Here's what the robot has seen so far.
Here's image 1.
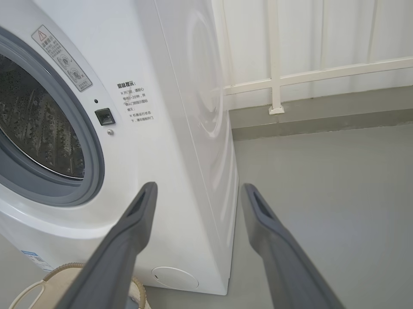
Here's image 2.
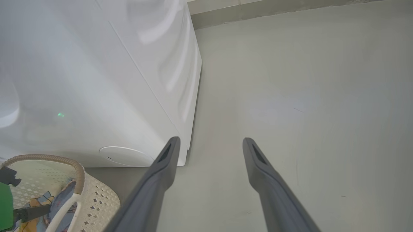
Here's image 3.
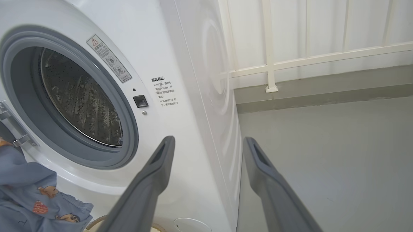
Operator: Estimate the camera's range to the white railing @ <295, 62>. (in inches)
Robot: 36.1
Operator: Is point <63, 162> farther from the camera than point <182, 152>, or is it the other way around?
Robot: point <63, 162>
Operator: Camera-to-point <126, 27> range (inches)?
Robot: 8.6
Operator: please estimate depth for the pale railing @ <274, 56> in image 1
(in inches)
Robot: 34.9
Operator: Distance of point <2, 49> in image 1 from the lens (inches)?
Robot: 9.3
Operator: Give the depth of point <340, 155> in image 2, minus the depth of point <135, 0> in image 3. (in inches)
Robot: 3.7
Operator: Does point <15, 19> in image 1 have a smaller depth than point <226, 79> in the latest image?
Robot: yes
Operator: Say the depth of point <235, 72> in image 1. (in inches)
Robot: 38.0
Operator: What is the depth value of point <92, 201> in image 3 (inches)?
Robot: 20.0
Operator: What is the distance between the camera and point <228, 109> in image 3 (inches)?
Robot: 20.6
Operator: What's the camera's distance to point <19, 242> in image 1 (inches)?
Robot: 20.2
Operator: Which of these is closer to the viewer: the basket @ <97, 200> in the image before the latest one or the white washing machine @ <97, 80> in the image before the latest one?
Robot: white washing machine
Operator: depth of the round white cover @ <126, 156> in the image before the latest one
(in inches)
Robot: 12.3
